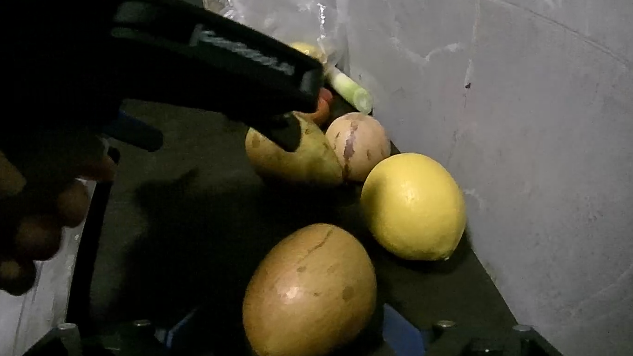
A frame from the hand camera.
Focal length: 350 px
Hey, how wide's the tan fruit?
Around 0.061m across.

